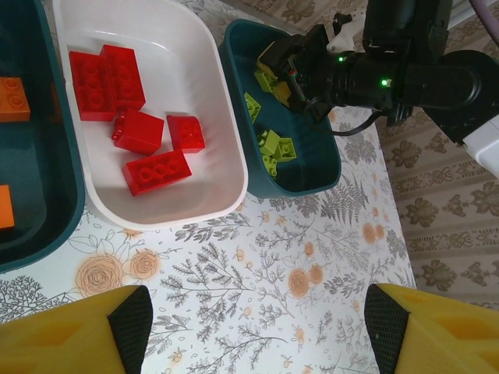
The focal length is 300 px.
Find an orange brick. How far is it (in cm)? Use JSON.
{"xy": [14, 108], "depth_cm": 24.8}
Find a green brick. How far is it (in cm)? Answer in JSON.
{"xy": [267, 139], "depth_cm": 41.4}
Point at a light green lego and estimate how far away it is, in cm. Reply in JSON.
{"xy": [284, 152], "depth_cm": 44.6}
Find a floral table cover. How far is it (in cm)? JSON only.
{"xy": [257, 287], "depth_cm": 38.4}
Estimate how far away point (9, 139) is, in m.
0.26
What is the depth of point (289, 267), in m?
0.43
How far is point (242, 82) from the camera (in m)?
0.46
